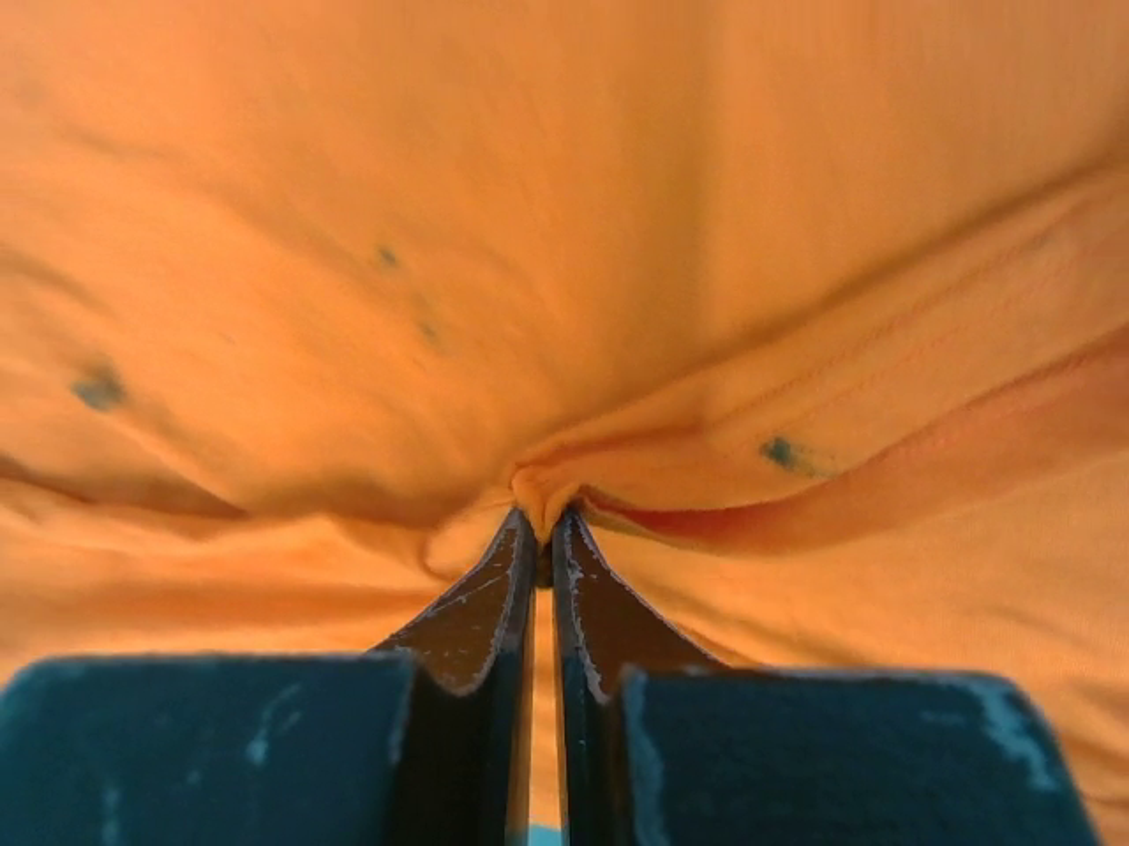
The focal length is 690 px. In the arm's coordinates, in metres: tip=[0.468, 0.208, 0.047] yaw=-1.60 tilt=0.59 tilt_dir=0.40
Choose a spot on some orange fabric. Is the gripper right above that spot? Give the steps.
Orange fabric: at (750, 277)
Where the gripper would land: (562, 499)
Error right in the image ≈ 0.038 m
Error up in the image ≈ 0.051 m
Image right, in the arm's axes = (cos(yaw), sin(yaw)) = (cos(-1.60), sin(-1.60)) = (-0.029, -1.000)
Image up, in the arm's axes = (-sin(yaw), cos(yaw)) = (1.000, -0.029)
Move = error right × image right + error up × image up = 0.038 × (-0.029, -1.000) + 0.051 × (1.000, -0.029) = (0.050, -0.039) m
New position = tip + move = (0.468, 0.208) + (0.050, -0.039) = (0.518, 0.169) m
Length of the move = √(0.050² + (-0.039)²) = 0.063 m
Lined up (within 0.02 m)? 0.063 ≥ 0.02, so no
